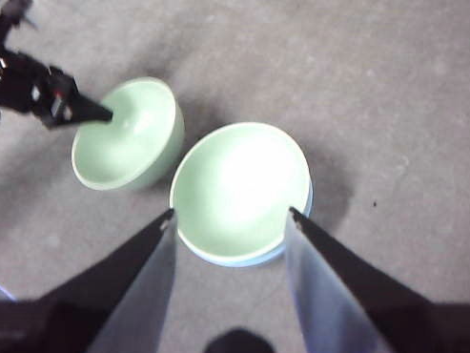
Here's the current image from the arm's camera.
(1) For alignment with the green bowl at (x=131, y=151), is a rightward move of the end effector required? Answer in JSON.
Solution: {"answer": false}
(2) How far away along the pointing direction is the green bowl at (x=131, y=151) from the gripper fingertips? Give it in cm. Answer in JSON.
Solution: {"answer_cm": 36.8}
